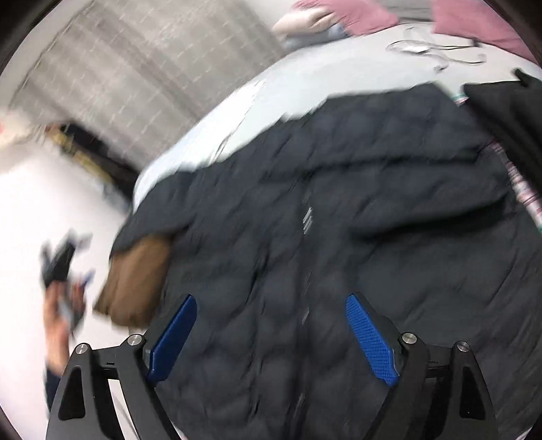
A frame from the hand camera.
whats closer to the camera the point at <261, 316> or the point at <204, 273>
A. the point at <261, 316> B. the point at <204, 273>
Answer: A
How far does the dark quilted puffer jacket seen at <341, 237> lie from the point of view of this shot?
A. 45.5 cm B. 4.4 cm C. 20.9 cm D. 9.6 cm
Answer: C
How far does the camera sit from the point at <244, 417>?
A. 14.4 cm B. 20.7 cm C. 10.0 cm
Answer: A
